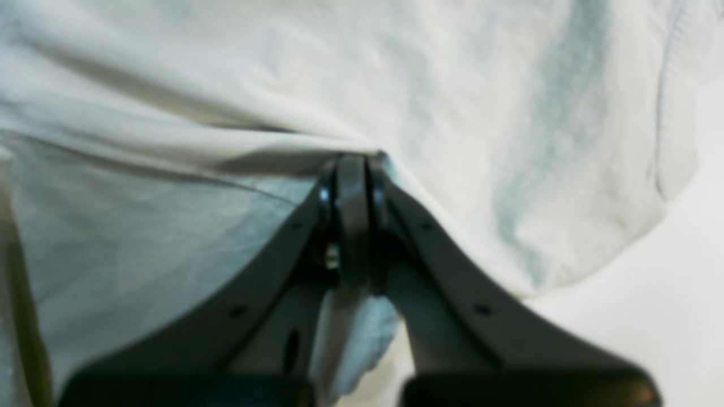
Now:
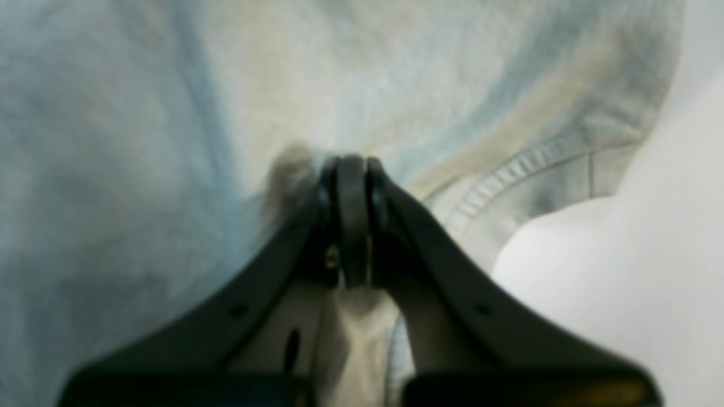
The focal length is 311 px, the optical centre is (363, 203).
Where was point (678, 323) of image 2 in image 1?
out of view
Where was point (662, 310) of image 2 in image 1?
out of view
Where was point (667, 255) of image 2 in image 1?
out of view
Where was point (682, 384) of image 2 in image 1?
out of view
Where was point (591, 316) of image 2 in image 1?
[683, 228]
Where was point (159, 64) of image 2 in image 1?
out of view
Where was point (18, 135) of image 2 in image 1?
out of view
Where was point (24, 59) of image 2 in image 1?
out of view
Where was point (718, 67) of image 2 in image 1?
out of view
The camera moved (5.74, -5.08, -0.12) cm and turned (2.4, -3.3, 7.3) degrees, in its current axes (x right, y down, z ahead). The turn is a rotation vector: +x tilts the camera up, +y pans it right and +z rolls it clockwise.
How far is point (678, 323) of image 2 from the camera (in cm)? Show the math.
Match in image 1: out of view, so can't triangulate
Depth ≈ 14.0 cm
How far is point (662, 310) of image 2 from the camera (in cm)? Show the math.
Match in image 1: out of view, so can't triangulate
Depth ≈ 13.7 cm
